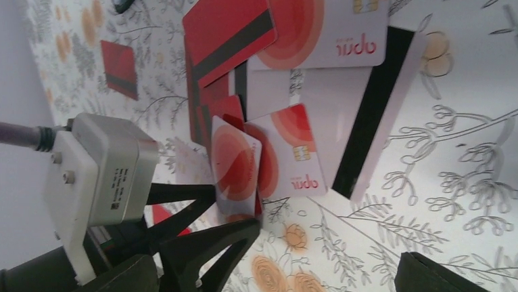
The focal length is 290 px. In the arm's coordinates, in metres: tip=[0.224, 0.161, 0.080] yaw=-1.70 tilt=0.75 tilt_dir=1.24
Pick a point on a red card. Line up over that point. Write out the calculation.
Red card: pixel (229, 28)
Spot straight below the gripper: (379, 198)
Gap right in the picture: about -0.105 m
Gap up in the picture: about 0.090 m
Picture right, in the arm's axes = (cos(yaw), sin(yaw)) = (cos(-1.70), sin(-1.70)) = (-0.129, -0.992)
Picture up, in the arm's axes = (-sin(yaw), cos(yaw)) = (0.992, -0.129)
Move = gap right * picture right + gap up * picture up = -0.105 * (-0.129, -0.992) + 0.090 * (0.992, -0.129) = (0.103, 0.093) m
New position = tip + move = (0.224, 0.161) + (0.103, 0.093) = (0.327, 0.254) m
Length of the move = sqrt(0.103^2 + 0.093^2) = 0.139 m
Already lined up (within 0.02 m)? 0.139 >= 0.02, so no
